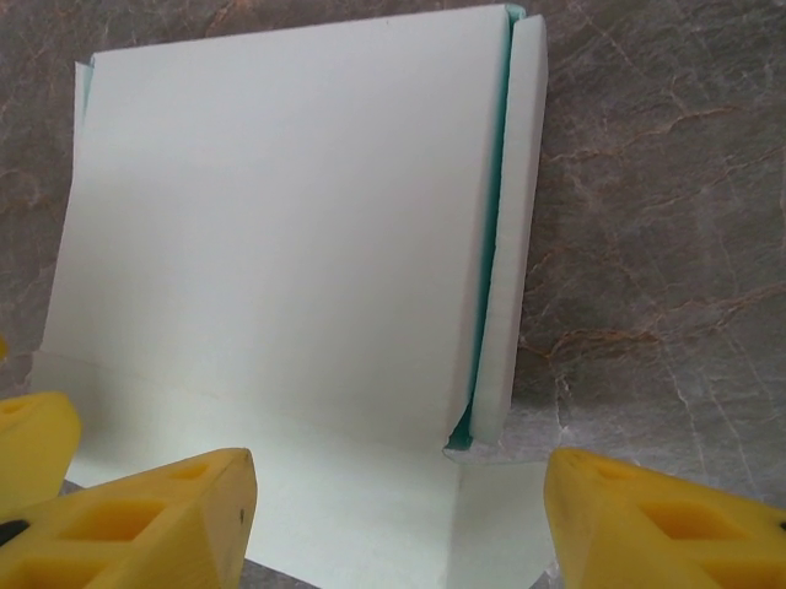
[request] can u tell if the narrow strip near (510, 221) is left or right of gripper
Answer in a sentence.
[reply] From the hand's current position, the narrow strip near (510, 221) is to the right.
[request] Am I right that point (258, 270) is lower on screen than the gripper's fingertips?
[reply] No.
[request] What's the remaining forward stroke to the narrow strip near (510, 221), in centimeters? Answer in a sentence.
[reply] The approach depth from the fingertips to the narrow strip near (510, 221) is about 3.5 cm.
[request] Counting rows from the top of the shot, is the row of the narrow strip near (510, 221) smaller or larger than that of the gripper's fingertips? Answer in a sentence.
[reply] The row number is smaller for the narrow strip near (510, 221).
